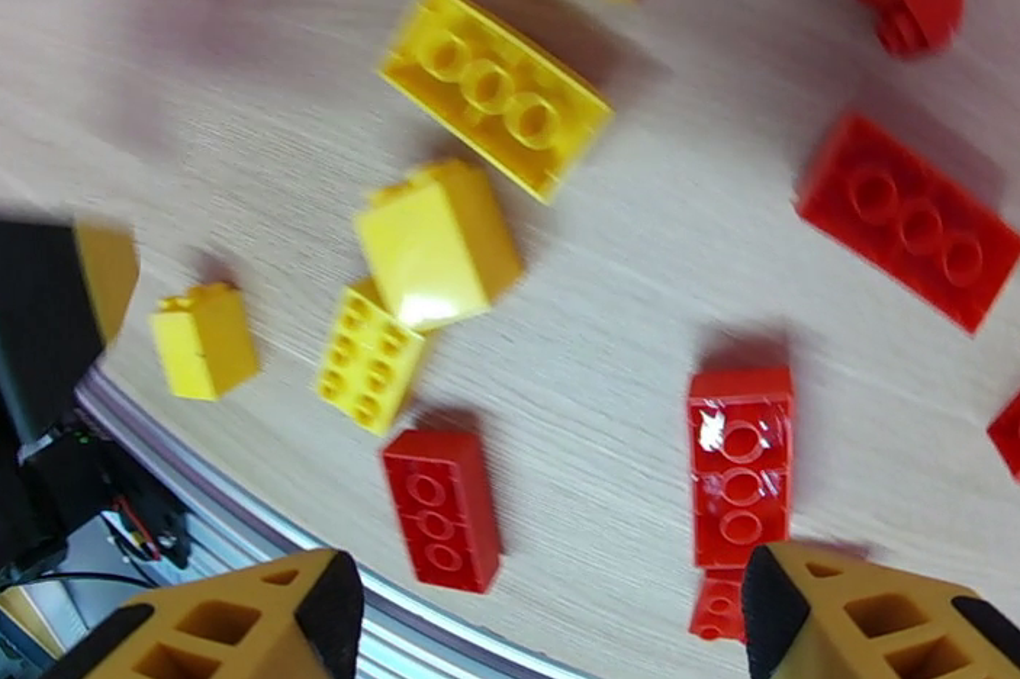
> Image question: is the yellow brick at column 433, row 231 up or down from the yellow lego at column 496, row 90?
down
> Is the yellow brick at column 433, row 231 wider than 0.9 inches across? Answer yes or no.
yes
